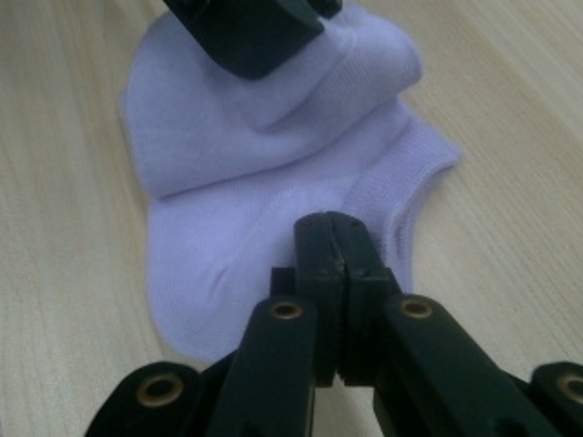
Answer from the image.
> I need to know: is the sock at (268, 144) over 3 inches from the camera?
Yep.
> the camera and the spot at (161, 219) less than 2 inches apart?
Nope.
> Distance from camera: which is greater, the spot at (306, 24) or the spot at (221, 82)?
The spot at (221, 82), it's more distant.
